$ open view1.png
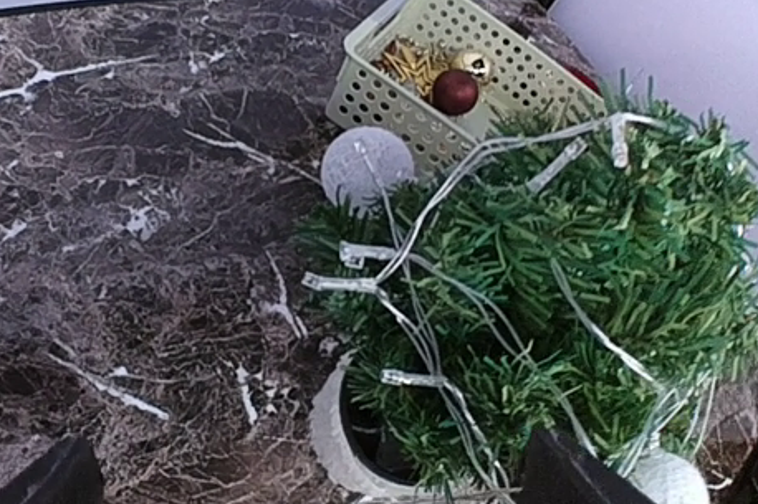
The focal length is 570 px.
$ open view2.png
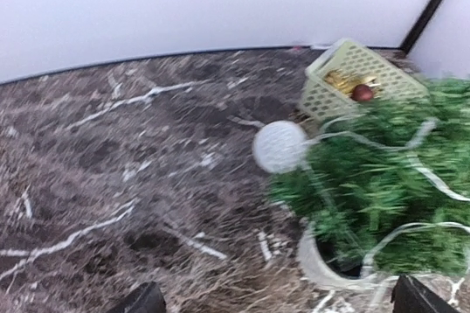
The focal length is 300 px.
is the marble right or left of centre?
left

